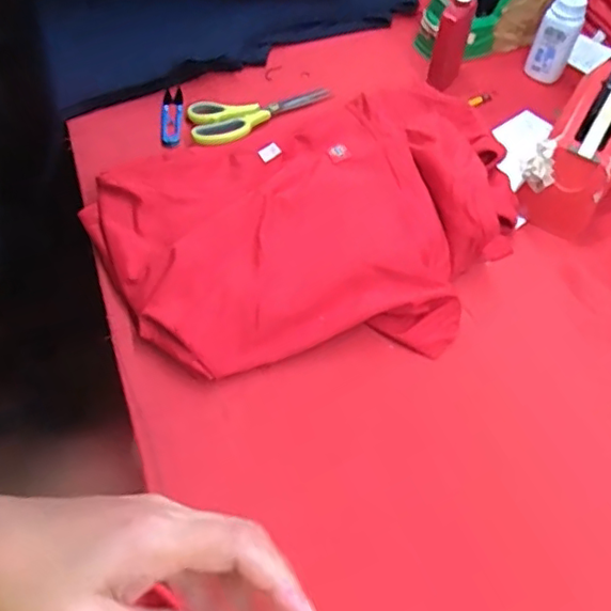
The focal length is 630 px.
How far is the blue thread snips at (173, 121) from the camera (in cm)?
72.9
